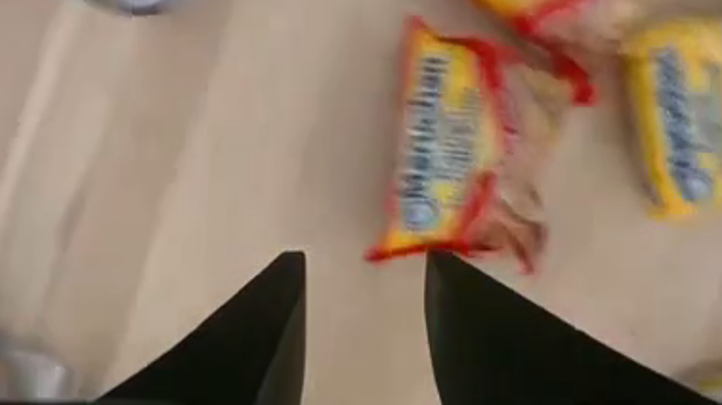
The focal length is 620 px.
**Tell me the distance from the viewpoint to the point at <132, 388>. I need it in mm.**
Approximately 60 mm.

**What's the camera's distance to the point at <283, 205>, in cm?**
Approximately 37.6 cm.

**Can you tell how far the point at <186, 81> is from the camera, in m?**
Approximately 0.352 m.

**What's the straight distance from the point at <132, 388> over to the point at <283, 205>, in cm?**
Approximately 31.8 cm.

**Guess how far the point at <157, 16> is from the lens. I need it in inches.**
Approximately 13.5 in.

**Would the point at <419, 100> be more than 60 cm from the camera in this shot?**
No.

